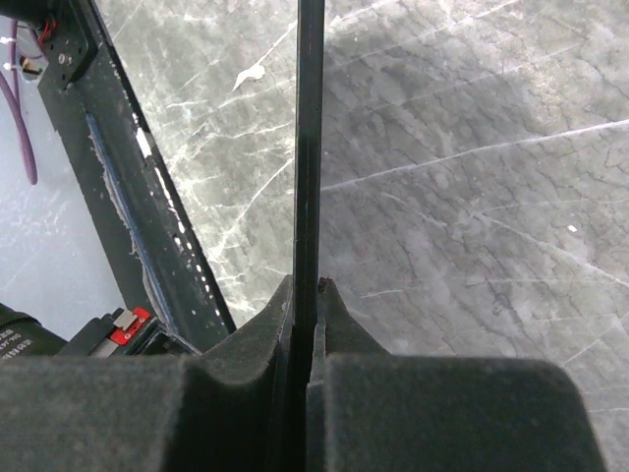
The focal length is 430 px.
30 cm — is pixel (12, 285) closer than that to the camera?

no

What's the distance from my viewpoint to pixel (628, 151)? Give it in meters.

0.199

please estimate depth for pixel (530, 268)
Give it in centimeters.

22.7

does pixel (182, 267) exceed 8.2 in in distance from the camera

yes

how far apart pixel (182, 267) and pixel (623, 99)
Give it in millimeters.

340

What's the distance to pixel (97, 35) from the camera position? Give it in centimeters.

42.9

